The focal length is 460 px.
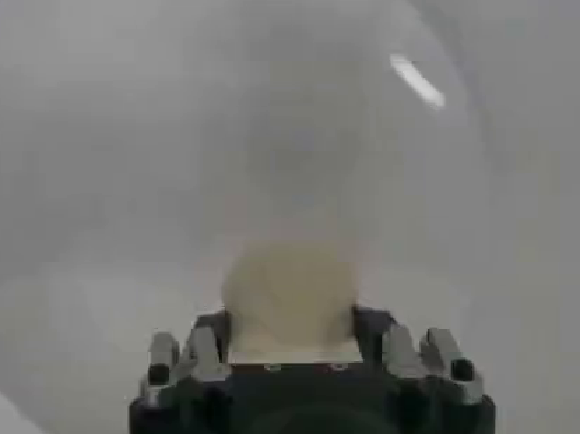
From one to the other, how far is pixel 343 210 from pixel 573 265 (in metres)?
0.191

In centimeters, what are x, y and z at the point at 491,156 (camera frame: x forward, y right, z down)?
(31.7, 13.8, -4.1)

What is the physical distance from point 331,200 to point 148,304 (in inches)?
4.90

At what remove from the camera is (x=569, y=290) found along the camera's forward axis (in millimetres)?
343

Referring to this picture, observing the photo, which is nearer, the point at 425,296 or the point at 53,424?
the point at 53,424

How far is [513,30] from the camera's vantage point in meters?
0.318

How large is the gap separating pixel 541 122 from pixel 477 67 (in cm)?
6.4

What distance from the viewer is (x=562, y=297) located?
34.1cm

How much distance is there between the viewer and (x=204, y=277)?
0.866 ft

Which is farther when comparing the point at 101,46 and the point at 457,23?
the point at 457,23

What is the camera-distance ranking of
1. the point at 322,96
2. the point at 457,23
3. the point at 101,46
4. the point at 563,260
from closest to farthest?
the point at 101,46, the point at 322,96, the point at 457,23, the point at 563,260

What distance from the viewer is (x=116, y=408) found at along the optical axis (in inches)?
9.89

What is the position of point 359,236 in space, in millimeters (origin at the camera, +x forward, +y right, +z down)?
(287, 43, 12)

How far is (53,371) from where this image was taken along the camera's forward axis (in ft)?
0.798

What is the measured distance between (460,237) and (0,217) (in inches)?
10.46

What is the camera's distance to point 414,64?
0.272 metres

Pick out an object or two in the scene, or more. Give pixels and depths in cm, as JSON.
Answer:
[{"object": "plate", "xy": [76, 159], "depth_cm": 24.1}]

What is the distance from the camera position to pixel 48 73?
23.0cm
